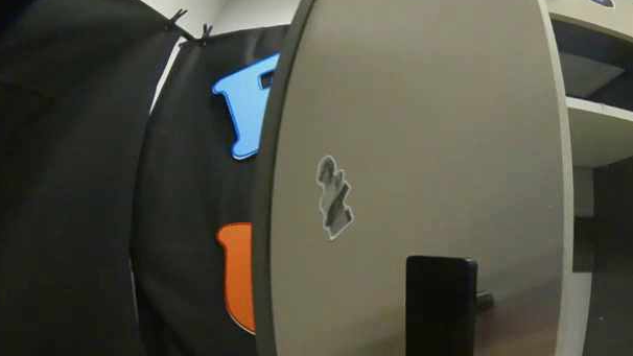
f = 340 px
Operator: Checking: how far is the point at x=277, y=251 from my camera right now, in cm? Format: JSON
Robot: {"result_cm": 22.9}
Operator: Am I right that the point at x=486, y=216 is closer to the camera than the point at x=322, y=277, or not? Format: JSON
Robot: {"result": true}
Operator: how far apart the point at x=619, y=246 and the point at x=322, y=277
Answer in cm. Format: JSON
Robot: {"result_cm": 44.9}
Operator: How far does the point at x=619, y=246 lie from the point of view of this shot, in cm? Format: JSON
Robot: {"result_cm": 32.5}
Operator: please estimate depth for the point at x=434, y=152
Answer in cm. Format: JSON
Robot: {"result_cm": 16.1}
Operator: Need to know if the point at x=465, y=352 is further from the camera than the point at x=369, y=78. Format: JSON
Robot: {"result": false}
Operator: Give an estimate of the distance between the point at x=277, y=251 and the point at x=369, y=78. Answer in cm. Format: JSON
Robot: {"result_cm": 14.3}
